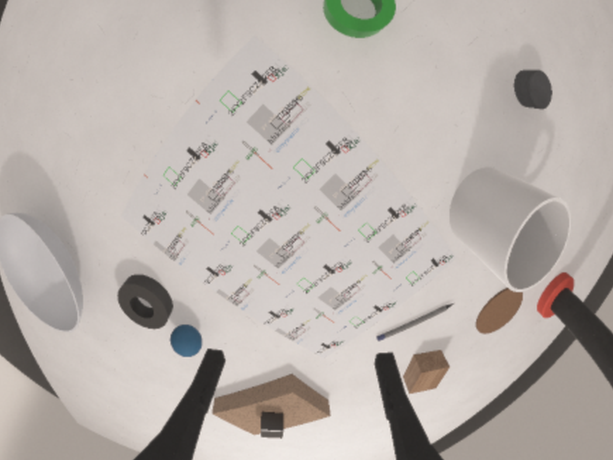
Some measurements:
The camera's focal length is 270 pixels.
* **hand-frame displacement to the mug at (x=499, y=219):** right by 0.152 metres, then up by 0.056 metres, then forward by 0.070 metres
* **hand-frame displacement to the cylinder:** right by 0.217 metres, then up by 0.177 metres, then forward by 0.108 metres
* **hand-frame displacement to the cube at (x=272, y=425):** left by 0.055 metres, then down by 0.262 metres, then forward by 0.101 metres
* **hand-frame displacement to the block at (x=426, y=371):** right by 0.161 metres, then down by 0.183 metres, then forward by 0.132 metres
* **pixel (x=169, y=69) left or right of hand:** left
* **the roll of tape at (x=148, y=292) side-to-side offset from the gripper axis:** left by 0.169 metres
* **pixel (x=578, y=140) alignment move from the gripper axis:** right by 0.360 metres, then up by 0.147 metres
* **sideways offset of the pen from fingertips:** right by 0.130 metres
